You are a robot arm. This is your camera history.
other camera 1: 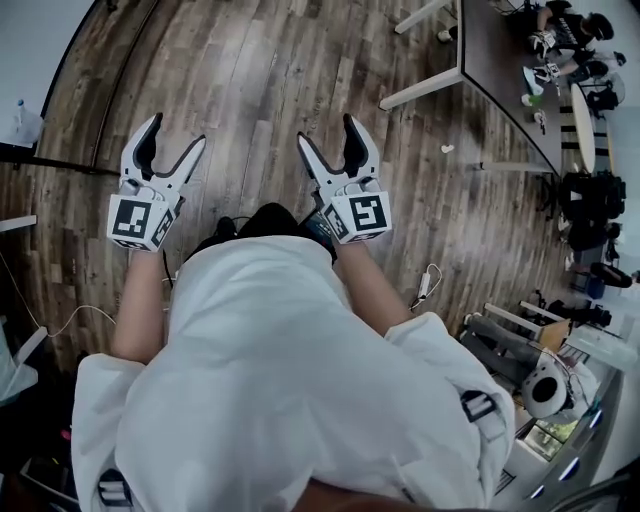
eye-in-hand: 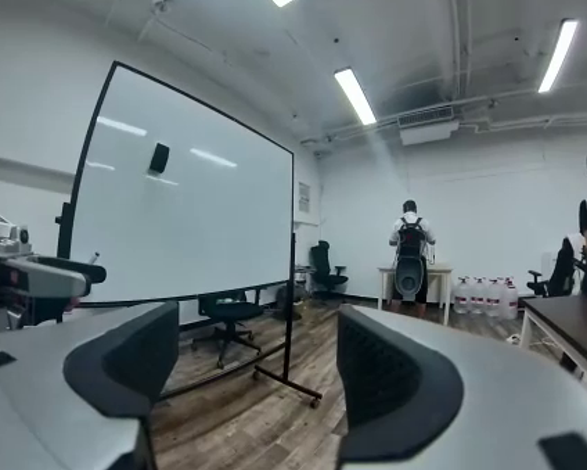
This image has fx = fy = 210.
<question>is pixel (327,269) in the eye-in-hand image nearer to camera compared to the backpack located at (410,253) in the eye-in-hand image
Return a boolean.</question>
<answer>false</answer>
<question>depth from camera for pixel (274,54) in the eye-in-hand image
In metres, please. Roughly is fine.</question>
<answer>around 2.1 meters</answer>
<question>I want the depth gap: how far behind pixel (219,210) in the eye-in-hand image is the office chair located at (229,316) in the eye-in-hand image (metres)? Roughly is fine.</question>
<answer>around 0.8 meters</answer>
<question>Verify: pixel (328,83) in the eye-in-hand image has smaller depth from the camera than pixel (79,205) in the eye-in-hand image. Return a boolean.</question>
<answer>false</answer>
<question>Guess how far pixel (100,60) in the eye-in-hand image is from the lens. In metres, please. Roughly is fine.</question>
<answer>around 1.0 meters</answer>
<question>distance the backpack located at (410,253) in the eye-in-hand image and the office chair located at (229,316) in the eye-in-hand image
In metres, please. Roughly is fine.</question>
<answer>around 2.2 meters</answer>
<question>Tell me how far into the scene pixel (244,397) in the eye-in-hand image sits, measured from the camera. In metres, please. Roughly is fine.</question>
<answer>around 1.3 meters</answer>
